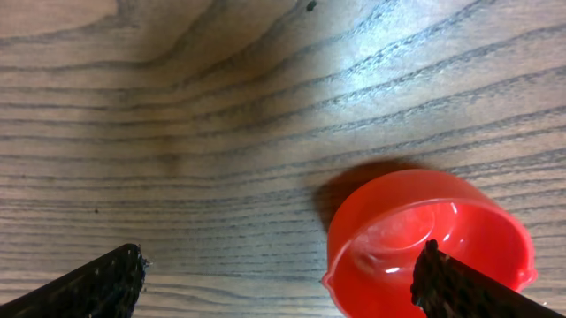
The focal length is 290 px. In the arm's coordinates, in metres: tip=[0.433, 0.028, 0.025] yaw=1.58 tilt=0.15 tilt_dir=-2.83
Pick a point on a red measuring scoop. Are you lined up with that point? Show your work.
Red measuring scoop: at (417, 206)
Going straight down, the gripper lands at: (285, 214)
Error right in the image ≈ 0.041 m
Error up in the image ≈ 0.021 m
Image right, in the arm's axes = (cos(yaw), sin(yaw)) = (cos(1.58), sin(1.58)) = (-0.009, 1.000)
Image up, in the arm's axes = (-sin(yaw), cos(yaw)) = (-1.000, -0.009)
Move = error right · image right + error up · image up = 0.041 · (-0.009, 1.000) + 0.021 · (-1.000, -0.009) = (-0.021, 0.041) m
Goal = tip + move = (0.433, 0.028) + (-0.021, 0.041) = (0.412, 0.069) m
Length of the move = √((-0.021)² + 0.041²) = 0.046 m
Lined up (within 0.02 m)? 0.046 ≥ 0.02, so no
